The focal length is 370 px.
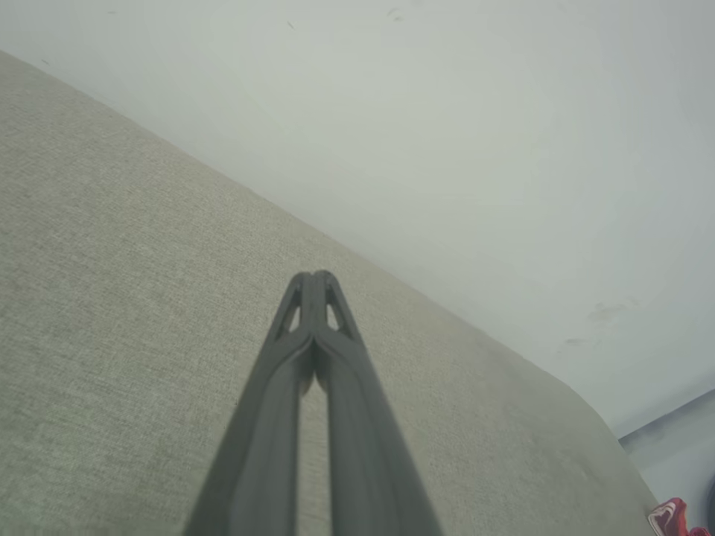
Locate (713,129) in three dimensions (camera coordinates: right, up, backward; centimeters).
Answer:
(58.4, 22.7, -60.3)

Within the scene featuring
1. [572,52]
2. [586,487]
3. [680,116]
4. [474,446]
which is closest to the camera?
[474,446]

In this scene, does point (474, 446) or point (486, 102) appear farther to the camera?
point (486, 102)

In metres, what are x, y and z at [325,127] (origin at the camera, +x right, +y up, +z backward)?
(-0.047, 0.213, -0.544)

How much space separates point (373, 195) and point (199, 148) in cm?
28.5

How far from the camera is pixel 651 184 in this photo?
2.125 feet

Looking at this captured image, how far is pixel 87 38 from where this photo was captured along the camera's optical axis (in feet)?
1.485

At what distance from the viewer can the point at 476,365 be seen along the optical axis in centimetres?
43.7

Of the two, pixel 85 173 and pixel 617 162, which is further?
pixel 617 162

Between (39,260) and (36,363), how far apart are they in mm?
64

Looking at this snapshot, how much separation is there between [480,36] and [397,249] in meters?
0.347

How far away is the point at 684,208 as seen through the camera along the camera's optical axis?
67.9cm

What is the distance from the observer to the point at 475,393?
38.7 cm

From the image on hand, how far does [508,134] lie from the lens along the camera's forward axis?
57.6 centimetres

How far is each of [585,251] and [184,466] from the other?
76.2 cm

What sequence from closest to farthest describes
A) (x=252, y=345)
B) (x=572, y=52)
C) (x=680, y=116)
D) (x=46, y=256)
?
(x=46, y=256), (x=252, y=345), (x=572, y=52), (x=680, y=116)

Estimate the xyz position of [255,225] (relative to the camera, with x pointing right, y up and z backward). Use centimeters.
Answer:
(-10.0, 4.3, -35.5)

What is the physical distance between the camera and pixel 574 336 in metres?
0.849

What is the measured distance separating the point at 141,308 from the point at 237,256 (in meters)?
0.101

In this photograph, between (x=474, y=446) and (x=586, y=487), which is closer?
(x=474, y=446)

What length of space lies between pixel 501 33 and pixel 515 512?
555 millimetres

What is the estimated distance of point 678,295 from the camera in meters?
0.799

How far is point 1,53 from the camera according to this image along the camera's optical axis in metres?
0.307
